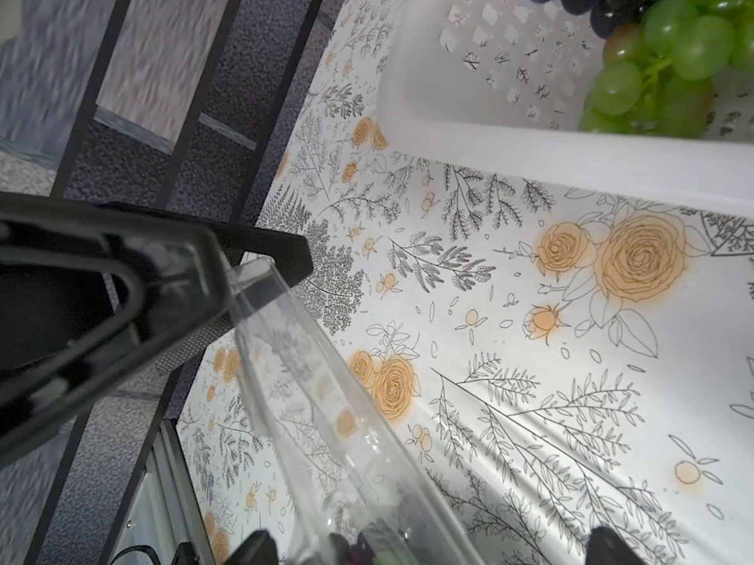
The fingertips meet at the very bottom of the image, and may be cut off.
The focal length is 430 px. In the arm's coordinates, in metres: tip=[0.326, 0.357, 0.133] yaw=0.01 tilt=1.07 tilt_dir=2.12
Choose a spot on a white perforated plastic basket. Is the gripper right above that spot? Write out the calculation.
White perforated plastic basket: pixel (468, 95)
Going straight down, the gripper lands at: (625, 528)
Offset right in the picture: about -0.014 m
Offset up in the picture: about 0.171 m
Picture right, in the arm's axes = (cos(yaw), sin(yaw)) = (cos(0.01), sin(0.01)) = (1.000, 0.010)
Picture up, in the arm's axes = (-sin(yaw), cos(yaw)) = (-0.010, 1.000)
Move = offset right * picture right + offset up * picture up = -0.014 * (1.000, 0.010) + 0.171 * (-0.010, 1.000) = (-0.016, 0.171) m
Target = tip + move = (0.326, 0.357) + (-0.016, 0.171) = (0.310, 0.528) m
Distance to move = sqrt((-0.016)^2 + 0.171^2) = 0.172 m
Lined up (within 0.02 m)? 0.172 >= 0.02, so no
